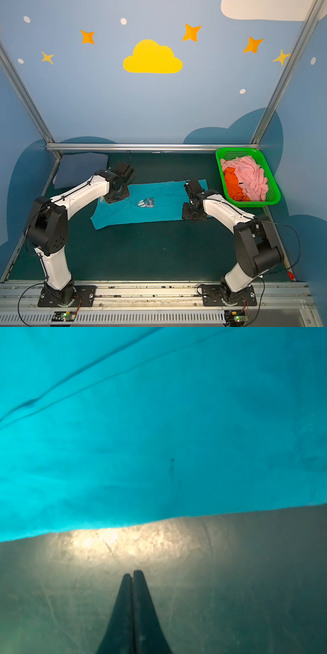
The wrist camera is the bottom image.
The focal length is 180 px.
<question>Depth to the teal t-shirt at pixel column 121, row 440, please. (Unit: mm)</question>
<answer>115</answer>
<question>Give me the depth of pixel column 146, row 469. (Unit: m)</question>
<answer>0.121</answer>
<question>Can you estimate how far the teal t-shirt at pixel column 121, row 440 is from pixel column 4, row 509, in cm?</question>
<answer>10.5</answer>
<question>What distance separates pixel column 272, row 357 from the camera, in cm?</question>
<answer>11.0</answer>
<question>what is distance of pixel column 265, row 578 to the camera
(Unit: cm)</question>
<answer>14.9</answer>
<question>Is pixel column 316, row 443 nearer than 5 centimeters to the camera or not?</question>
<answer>Nope.</answer>
